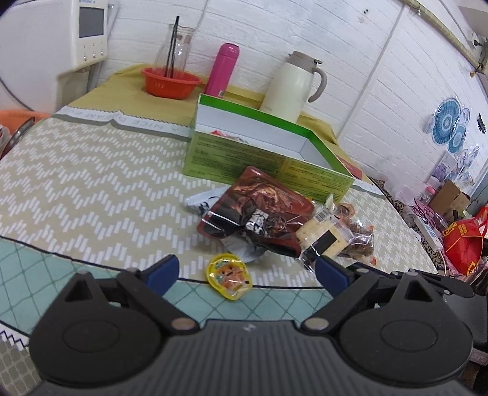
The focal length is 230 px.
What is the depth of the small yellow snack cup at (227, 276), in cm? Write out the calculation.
Physical span ≈ 3.7 cm
Edge pixels: (215, 289), (243, 261)
Apparent span = √((243 - 215)² + (289 - 261)²) = 40 px
Depth = focal length · physical span / apparent span = 230 · 3.7 / 40 = 21.3 cm
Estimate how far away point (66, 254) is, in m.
0.151
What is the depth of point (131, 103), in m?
0.443
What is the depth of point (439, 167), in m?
1.129
